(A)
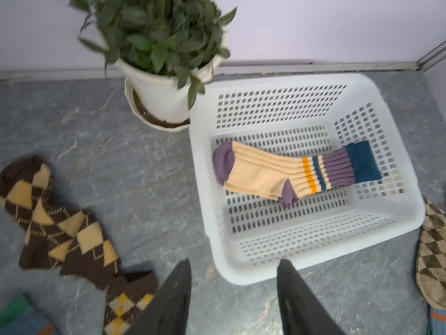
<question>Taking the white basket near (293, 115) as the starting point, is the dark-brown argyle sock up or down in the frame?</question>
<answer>Down</answer>
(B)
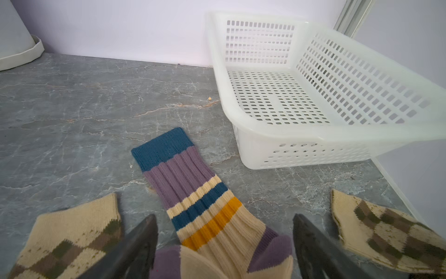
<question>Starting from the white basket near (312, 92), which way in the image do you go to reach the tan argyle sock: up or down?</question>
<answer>Down</answer>
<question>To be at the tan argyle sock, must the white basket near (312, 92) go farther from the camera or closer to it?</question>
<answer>Closer</answer>
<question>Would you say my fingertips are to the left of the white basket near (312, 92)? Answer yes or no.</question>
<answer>Yes</answer>
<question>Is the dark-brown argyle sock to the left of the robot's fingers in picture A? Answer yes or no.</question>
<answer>Yes</answer>
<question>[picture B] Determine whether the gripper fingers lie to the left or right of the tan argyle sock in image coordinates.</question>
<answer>Left</answer>
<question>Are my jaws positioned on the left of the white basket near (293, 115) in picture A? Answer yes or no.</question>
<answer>Yes</answer>
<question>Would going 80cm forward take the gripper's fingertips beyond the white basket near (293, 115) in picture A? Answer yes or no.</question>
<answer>Yes</answer>
